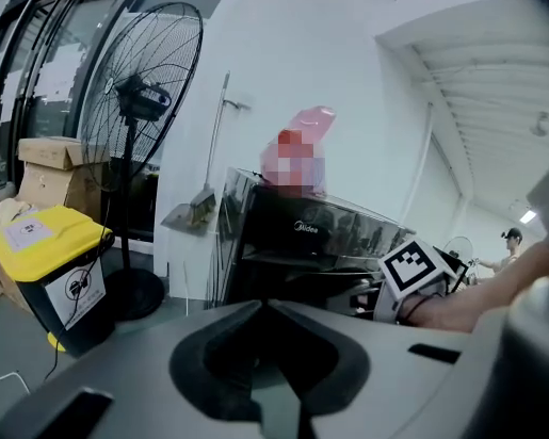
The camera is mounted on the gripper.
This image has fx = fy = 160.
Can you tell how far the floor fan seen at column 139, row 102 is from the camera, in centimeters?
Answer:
41.7
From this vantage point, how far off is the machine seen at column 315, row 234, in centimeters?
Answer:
27.9
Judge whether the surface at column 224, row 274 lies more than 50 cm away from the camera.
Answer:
No.
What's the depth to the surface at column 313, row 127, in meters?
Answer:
0.250
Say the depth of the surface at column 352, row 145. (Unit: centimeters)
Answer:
111.1
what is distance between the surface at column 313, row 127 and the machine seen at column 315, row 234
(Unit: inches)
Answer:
7.3
